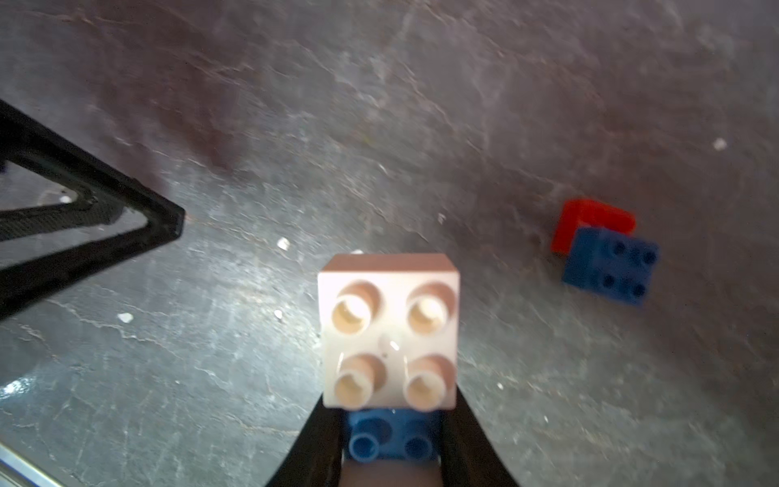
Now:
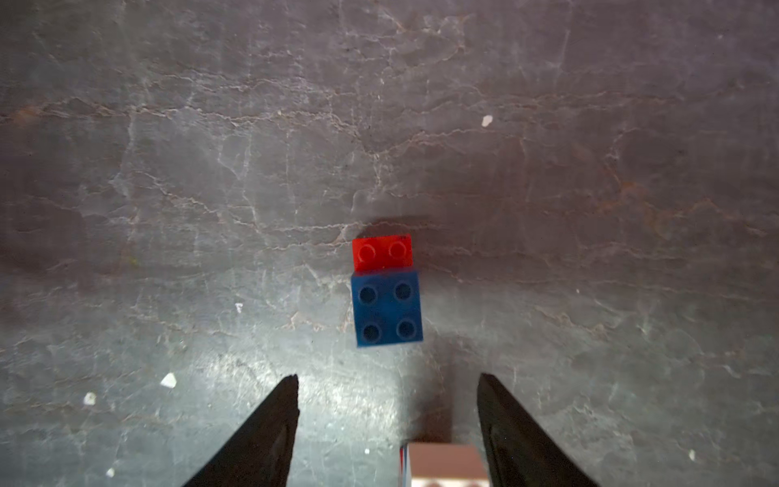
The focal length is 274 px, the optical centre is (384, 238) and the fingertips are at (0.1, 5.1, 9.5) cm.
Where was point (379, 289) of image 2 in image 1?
[630, 247]
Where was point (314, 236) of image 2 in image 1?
[529, 183]
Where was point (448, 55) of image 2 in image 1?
[712, 71]
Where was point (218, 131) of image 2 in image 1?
[483, 54]
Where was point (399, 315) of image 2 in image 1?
[639, 277]
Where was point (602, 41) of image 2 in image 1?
out of view
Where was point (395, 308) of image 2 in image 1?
[636, 269]
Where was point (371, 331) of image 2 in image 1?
[608, 280]
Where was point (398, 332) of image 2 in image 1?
[631, 291]
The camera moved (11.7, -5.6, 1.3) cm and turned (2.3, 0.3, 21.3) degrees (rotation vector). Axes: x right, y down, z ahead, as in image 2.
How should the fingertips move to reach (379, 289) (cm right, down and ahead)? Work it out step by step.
In image 1: (630, 247)
Lens distortion: small
Corrected for the turn = (630, 247) rotated by (-2.3, -0.3, -21.3) degrees = (615, 169)
Disparity in x = 615 - 379 = 236 px
Pixels from centre = 615 - 384 = 231 px
Depth = (focal length * move right - pixels from centre * move ahead) / disparity = (274 * 11.7 - 231 * 1.3) / 236 = (3205.8 - 300.3) / 236 = 2905.5 / 236 = 12.3 cm
Right of the camera ≈ -0.2 cm
Down from the camera ≈ 2.1 cm
From the fingertips = (right, down, depth) - fingertips = (-0.2, 2.1, 12.3) - (0.1, 5.1, 9.5) = (-0.3, -3.0, 2.8) cm
Between the fingers? no
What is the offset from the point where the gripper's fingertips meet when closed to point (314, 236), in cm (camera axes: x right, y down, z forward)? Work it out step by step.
In image 1: (529, 183)
Lens distortion: small
Corrected for the turn = (529, 183) rotated by (-2.3, -0.3, -21.3) degrees = (498, 146)
Disparity in x = 498 - 314 = 184 px
Pixels from centre = 498 - 384 = 114 px
Depth = (focal length * move right - pixels from centre * move ahead) / disparity = (274 * 11.7 - 114 * 1.3) / 184 = (3205.8 - 148.2) / 184 = 3057.6 / 184 = 16.6 cm
Right of the camera = (x - centre x) * depth / focal length = (314 - 384) * 16.6 / 274 = -4.2 cm
Down from the camera = (y - centre y) * depth / focal length = (236 - 238) * 16.6 / 274 = -0.1 cm
From the fingertips = (right, down, depth) - fingertips = (-4.2, -0.1, 16.6) - (0.1, 5.1, 9.5) = (-4.3, -5.2, 7.1) cm
Between the fingers? no
